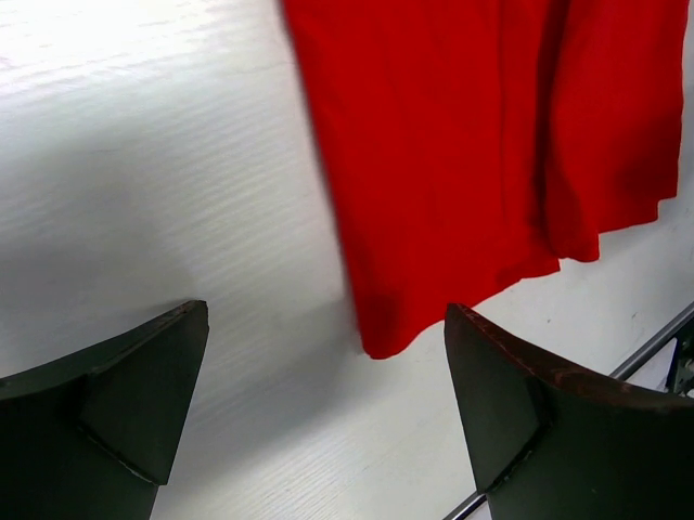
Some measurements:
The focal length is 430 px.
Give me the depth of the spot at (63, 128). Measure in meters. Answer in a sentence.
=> The photo places the spot at (63, 128) at a depth of 0.114 metres.
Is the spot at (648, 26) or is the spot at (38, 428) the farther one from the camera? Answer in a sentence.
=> Between the spot at (648, 26) and the spot at (38, 428), the object deeper in the scene is the spot at (648, 26).
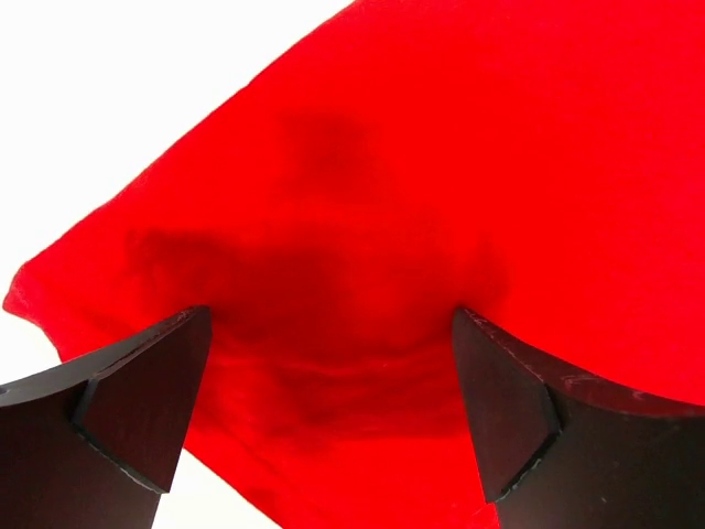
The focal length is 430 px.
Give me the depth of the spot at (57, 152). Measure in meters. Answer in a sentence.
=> The photo places the spot at (57, 152) at a depth of 0.136 metres.
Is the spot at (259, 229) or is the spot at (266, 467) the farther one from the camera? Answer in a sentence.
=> Between the spot at (259, 229) and the spot at (266, 467), the object deeper in the scene is the spot at (266, 467).
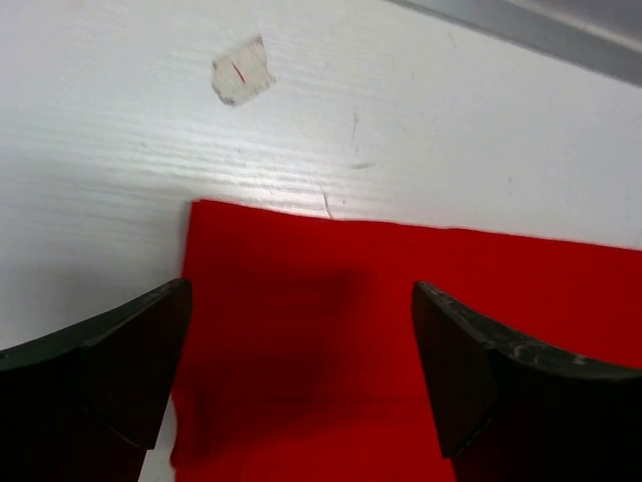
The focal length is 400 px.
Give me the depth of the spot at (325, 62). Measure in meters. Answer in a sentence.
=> The photo places the spot at (325, 62) at a depth of 0.186 metres.
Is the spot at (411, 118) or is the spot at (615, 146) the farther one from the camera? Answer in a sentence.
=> Between the spot at (411, 118) and the spot at (615, 146), the object deeper in the scene is the spot at (615, 146).
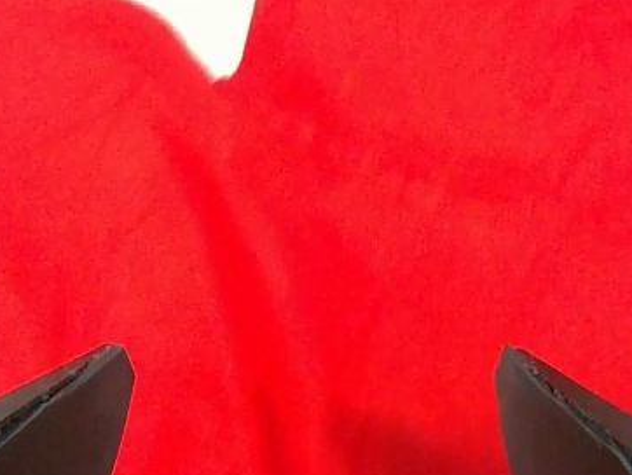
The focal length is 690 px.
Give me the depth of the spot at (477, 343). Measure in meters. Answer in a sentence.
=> The photo places the spot at (477, 343) at a depth of 0.257 metres.
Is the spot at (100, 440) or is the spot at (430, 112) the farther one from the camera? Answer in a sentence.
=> Between the spot at (100, 440) and the spot at (430, 112), the object deeper in the scene is the spot at (430, 112).
